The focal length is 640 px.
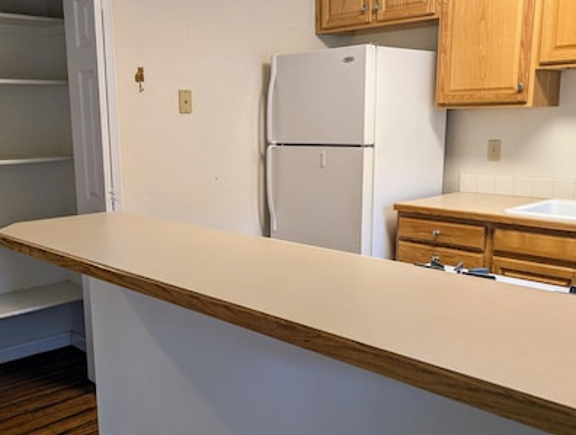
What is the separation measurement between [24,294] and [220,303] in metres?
2.67

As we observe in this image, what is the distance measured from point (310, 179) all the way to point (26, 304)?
166 centimetres

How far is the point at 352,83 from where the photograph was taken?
133 inches

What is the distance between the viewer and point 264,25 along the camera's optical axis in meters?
3.81

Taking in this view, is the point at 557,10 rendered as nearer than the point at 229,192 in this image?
Yes

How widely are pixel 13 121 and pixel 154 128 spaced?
79 centimetres

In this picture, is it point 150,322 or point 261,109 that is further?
point 261,109

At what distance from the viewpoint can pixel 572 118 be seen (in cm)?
339

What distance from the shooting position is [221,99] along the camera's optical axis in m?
3.66

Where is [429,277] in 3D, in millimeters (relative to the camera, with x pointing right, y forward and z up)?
(287, 1313, -122)

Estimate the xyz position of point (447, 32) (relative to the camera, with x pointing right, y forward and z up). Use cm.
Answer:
(83, 348, 96)

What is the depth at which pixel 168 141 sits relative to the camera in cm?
341

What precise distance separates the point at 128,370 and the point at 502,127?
263 cm

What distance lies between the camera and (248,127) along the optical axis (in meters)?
3.82

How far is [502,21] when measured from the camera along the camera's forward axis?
10.7 ft

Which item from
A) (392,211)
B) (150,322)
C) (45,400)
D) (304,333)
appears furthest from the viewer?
(392,211)

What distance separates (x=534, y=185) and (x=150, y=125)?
2071mm

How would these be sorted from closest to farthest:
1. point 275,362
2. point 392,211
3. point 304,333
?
point 304,333 < point 275,362 < point 392,211

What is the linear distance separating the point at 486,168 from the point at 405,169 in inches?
19.9

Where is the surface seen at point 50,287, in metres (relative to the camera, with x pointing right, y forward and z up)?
(-1.34, 3.56, -0.39)

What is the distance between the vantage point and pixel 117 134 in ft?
9.52

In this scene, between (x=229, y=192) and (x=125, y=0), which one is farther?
(x=229, y=192)

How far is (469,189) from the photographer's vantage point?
3828 millimetres
